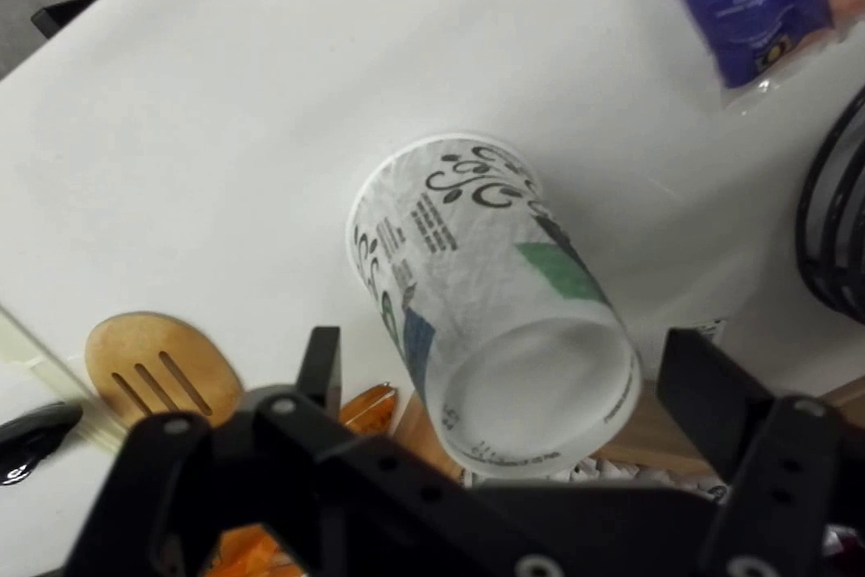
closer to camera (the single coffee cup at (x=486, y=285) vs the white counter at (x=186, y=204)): the single coffee cup
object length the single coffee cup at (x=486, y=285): 13.3 cm
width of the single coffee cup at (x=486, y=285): 6.4 cm
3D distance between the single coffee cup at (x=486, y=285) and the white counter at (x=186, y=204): 13.1 cm
